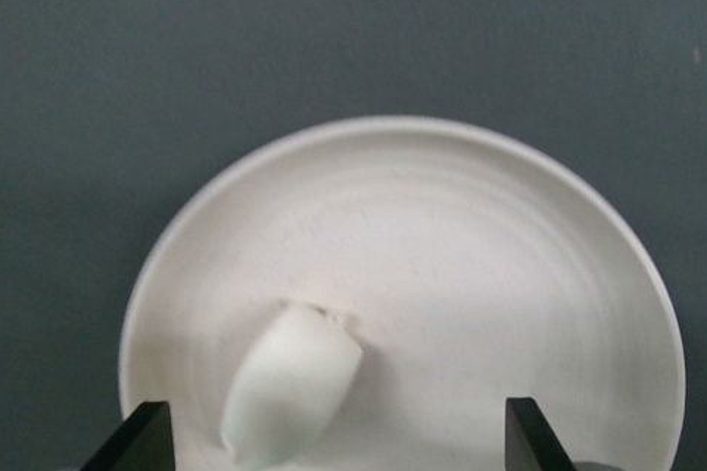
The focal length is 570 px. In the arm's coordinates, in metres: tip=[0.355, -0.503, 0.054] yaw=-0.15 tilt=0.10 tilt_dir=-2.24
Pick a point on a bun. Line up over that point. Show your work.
Bun: pixel (292, 386)
Going straight down, the gripper lands at: (356, 359)
Error right in the image ≈ -0.026 m
Error up in the image ≈ -0.013 m
Image right, in the arm's axes = (cos(yaw), sin(yaw)) = (cos(-0.15), sin(-0.15)) = (0.989, -0.149)
Image up, in the arm's axes = (-sin(yaw), cos(yaw)) = (0.149, 0.989)
Move = error right × image right + error up × image up = -0.026 × (0.989, -0.149) + (-0.013) × (0.149, 0.989) = (-0.028, -0.009) m
Goal = tip + move = (0.355, -0.503) + (-0.028, -0.009) = (0.327, -0.512) m
Length of the move = √((-0.028)² + (-0.009)²) = 0.029 m
Already lined up (within 0.02 m)? 0.029 ≥ 0.02, so no
